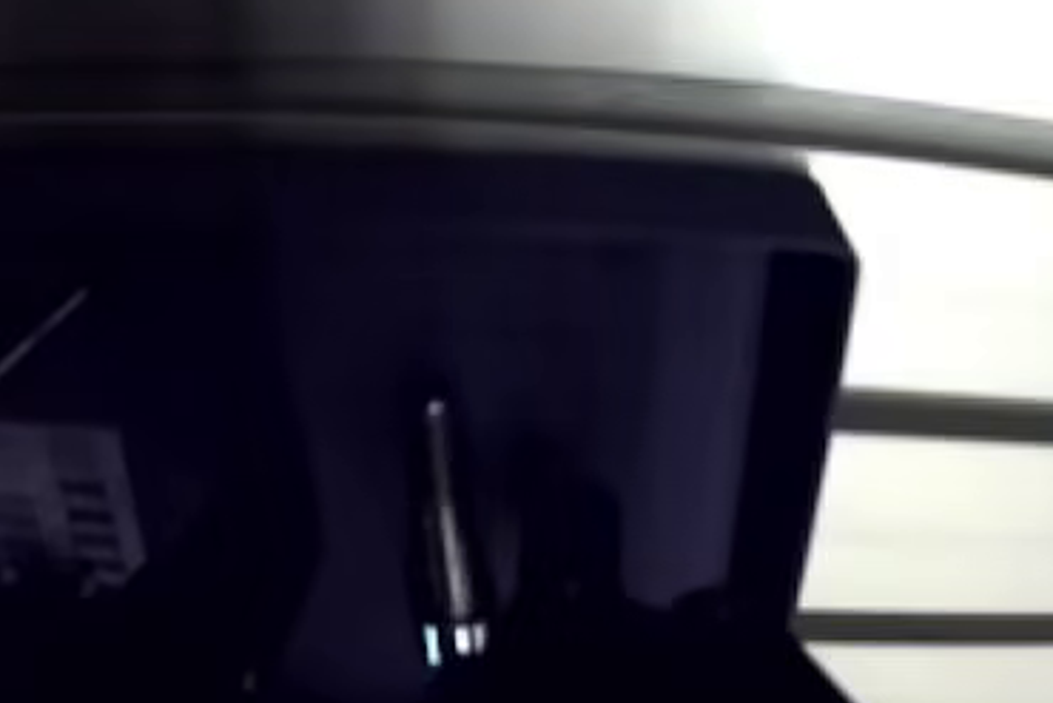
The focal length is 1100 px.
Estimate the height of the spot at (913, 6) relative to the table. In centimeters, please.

Roughly 0.0 cm

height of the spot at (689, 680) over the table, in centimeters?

Roughly 7.2 cm

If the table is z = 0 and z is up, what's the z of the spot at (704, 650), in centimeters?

Roughly 6.8 cm

